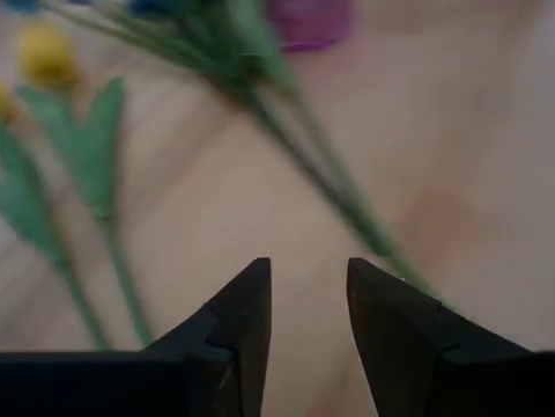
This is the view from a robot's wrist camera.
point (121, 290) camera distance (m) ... 0.172
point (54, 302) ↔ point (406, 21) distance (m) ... 0.265
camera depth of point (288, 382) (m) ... 0.145
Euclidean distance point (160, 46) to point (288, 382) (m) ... 0.226
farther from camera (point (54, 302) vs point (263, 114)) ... point (263, 114)
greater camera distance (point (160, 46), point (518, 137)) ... point (160, 46)
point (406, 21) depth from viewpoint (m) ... 0.250
